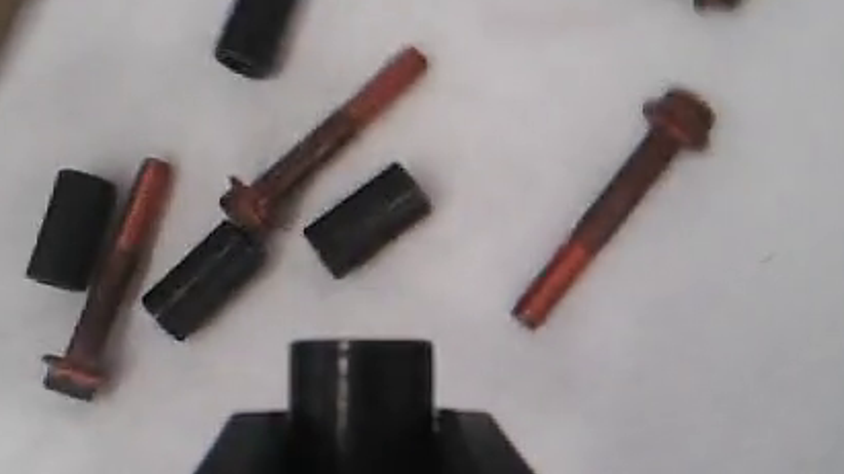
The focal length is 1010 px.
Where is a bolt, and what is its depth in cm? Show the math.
Location: (680, 117)
Opposite edges: (536, 277), (700, 99)
Apparent span = sqrt((700 - 536)^2 + (277 - 99)^2) = 242 px
Real span ≈ 6.0 cm
Depth = focal length * real span / apparent span = 1010 * 6.0 / 242 = 25.0 cm
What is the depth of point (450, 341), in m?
0.267
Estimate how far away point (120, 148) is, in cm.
30.1
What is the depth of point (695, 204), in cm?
25.9
